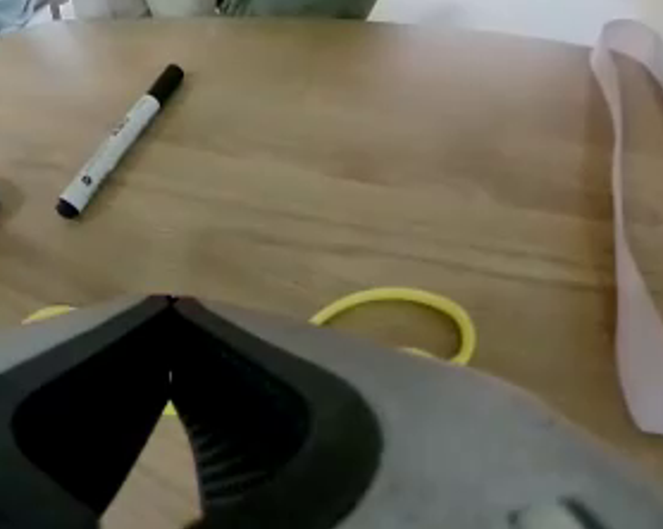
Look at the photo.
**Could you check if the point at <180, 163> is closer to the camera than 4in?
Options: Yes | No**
No

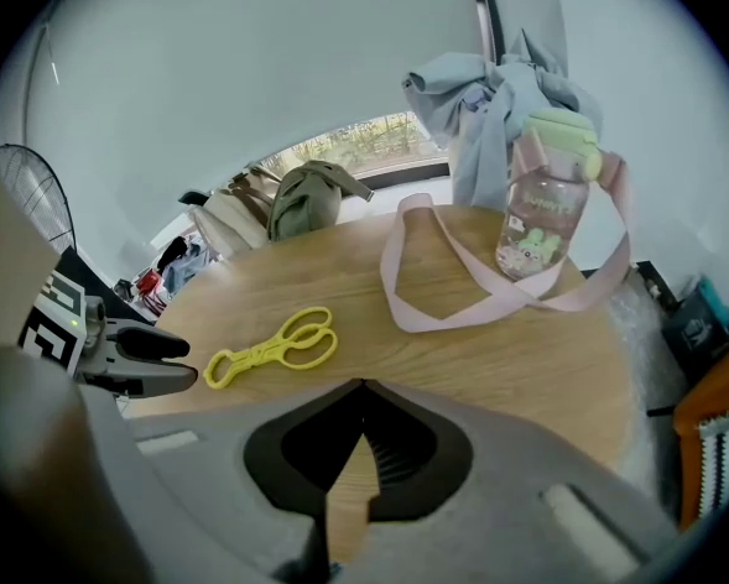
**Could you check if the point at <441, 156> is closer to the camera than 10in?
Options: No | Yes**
No

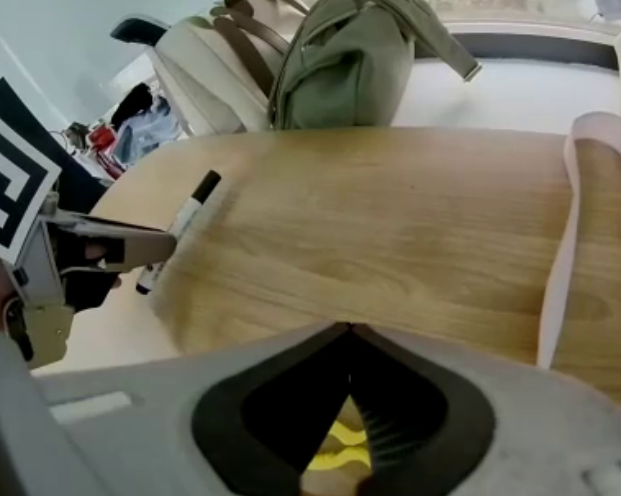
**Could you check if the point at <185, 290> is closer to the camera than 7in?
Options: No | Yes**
No

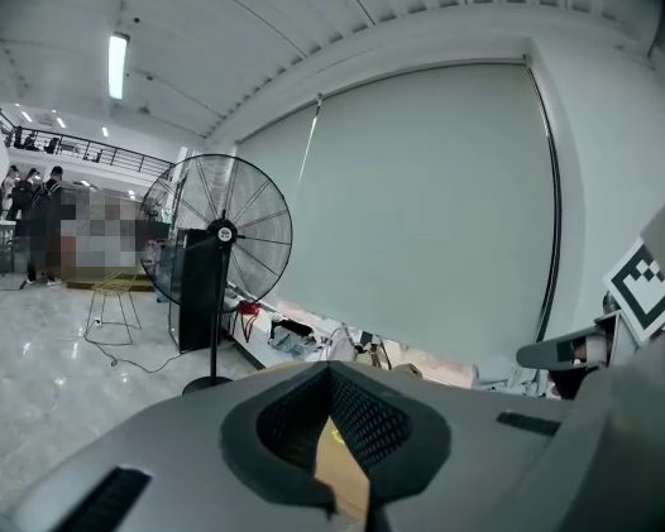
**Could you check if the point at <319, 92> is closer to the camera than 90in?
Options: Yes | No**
Yes

